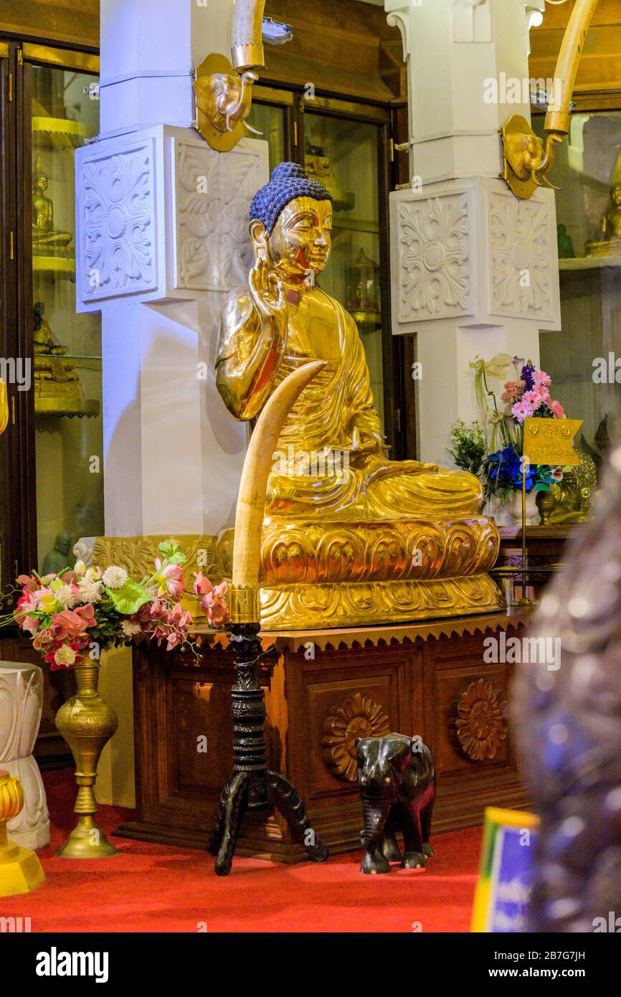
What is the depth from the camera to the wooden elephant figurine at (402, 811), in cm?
335.4
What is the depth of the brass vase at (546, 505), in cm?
544.3
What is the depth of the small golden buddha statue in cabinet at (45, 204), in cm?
538.7
